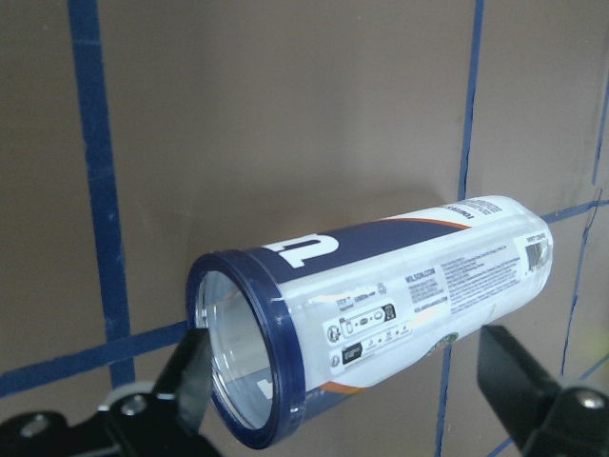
Q1. would 1 cm of forward travel leave the gripper short of the can near (400,306)
True or false?
A1. True

Q2. Operator check: the can near (400,306) left or right of TCP?
A2. Right

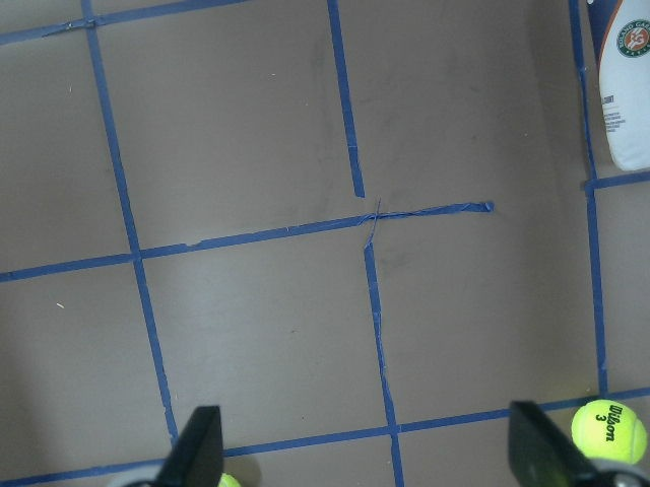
Q3. would 50 cm of forward travel leave the gripper short of the can near (630,82)
True or false?
A3. False

Q4. Operator check: the can near (630,82) left or right of TCP?
A4. Right

